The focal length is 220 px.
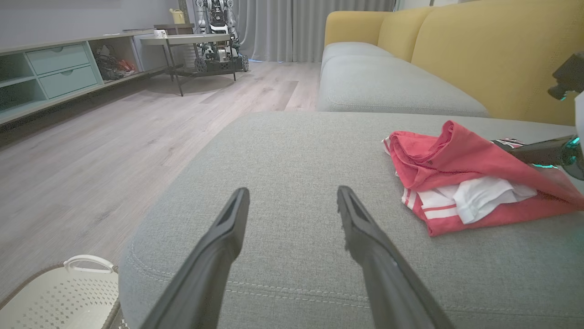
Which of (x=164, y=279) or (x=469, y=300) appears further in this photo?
(x=164, y=279)

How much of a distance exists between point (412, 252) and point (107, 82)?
238.8 cm

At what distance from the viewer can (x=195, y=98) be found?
1.940 metres

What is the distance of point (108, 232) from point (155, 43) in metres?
1.680

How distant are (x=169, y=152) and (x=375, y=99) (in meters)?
1.056

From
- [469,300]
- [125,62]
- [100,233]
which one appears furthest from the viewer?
[125,62]

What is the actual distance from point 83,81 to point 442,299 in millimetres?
2306

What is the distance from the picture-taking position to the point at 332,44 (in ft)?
8.126

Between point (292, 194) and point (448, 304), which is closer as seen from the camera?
point (448, 304)

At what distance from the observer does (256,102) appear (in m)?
1.829

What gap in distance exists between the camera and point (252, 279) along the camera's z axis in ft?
0.755

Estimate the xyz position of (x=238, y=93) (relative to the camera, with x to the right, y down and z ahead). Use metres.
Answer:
(-0.470, -0.576, 2.032)

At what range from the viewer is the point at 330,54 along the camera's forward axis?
1836 millimetres

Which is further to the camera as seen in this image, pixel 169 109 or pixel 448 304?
pixel 169 109

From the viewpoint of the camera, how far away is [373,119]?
0.502 m

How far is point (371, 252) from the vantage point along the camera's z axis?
70 mm

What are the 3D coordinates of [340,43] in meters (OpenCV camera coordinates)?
(0.539, -1.244, 2.423)

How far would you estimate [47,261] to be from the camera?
0.647m

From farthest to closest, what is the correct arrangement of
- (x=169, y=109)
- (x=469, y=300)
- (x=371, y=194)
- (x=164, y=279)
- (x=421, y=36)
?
(x=169, y=109), (x=421, y=36), (x=371, y=194), (x=164, y=279), (x=469, y=300)

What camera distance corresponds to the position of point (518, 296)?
0.202 m

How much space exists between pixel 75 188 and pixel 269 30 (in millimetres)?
3239

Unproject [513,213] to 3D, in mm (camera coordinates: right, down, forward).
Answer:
(264, 67, 252)

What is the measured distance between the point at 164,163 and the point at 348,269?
3.689 feet
